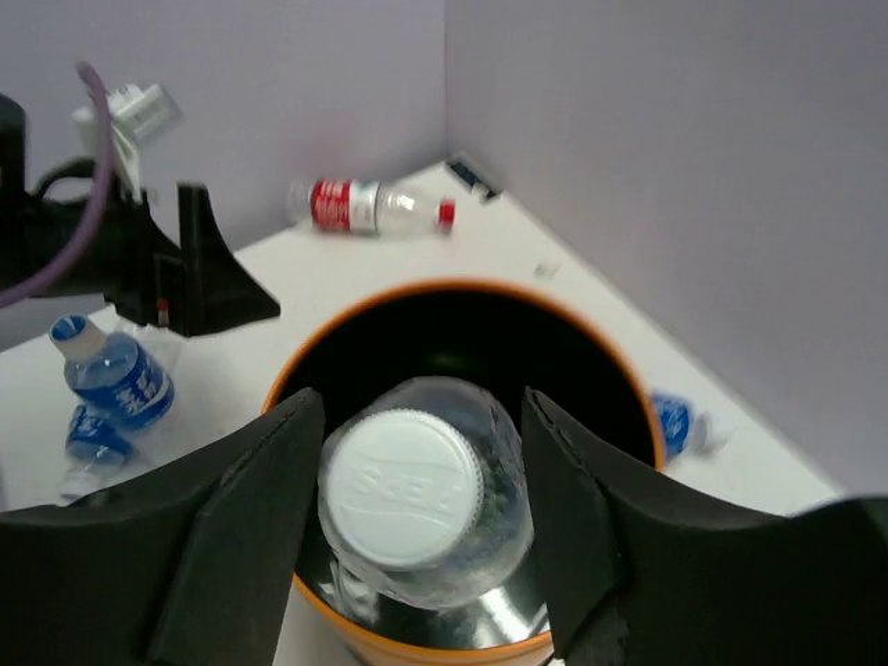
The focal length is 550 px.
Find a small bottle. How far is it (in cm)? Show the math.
Position in the image: (347, 207)
Endpoints: (287, 202), (453, 213)
Span in pixels = √((453 − 287)² + (213 − 202)²) = 166 px
Real span ≈ 22.5 cm
Distance = focal length × real span ÷ span in pixels = 550 × 22.5 ÷ 166 = 74.5 cm
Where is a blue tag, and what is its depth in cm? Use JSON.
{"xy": [136, 401], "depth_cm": 45.5}
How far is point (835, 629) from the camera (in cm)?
3.5
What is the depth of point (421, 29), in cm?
71.9
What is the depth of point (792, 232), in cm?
46.2
